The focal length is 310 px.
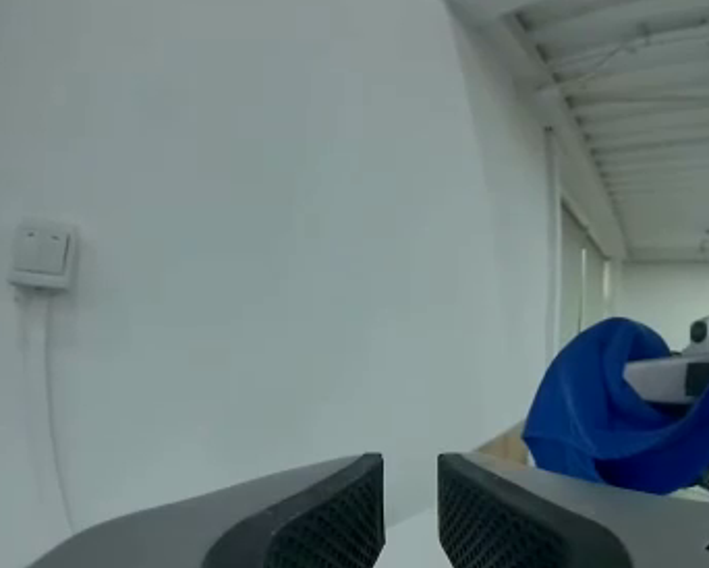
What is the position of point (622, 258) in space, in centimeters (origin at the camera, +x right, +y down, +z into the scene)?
(447.6, -50.3, 410.8)

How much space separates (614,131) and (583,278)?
69.96 inches

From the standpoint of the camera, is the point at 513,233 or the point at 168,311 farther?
the point at 513,233

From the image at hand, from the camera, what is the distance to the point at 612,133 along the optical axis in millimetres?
1657

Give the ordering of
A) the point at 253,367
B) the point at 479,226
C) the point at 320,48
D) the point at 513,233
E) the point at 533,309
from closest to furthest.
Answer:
the point at 253,367 < the point at 320,48 < the point at 479,226 < the point at 513,233 < the point at 533,309

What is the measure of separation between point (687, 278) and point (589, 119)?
4.102 meters

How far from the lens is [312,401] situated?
585 millimetres

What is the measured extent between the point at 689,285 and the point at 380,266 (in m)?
5.675

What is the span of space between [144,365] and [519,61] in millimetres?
1703

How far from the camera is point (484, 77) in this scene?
41.81 inches

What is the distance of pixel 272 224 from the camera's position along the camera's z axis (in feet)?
1.808

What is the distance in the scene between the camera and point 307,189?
0.594 metres

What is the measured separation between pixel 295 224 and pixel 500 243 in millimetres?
845

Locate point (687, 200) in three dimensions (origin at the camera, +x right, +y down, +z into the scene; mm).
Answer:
(3361, -946, 2096)

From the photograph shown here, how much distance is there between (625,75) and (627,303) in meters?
4.327

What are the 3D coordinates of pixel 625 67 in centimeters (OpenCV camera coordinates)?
(137.5, -119.9, 109.9)

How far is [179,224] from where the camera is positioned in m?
0.456

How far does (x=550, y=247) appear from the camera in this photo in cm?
152.3

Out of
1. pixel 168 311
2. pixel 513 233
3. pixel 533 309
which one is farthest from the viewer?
pixel 533 309

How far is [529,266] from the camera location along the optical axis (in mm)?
1313

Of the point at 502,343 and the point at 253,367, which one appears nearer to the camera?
the point at 253,367

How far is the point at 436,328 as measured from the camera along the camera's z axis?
83.4 cm
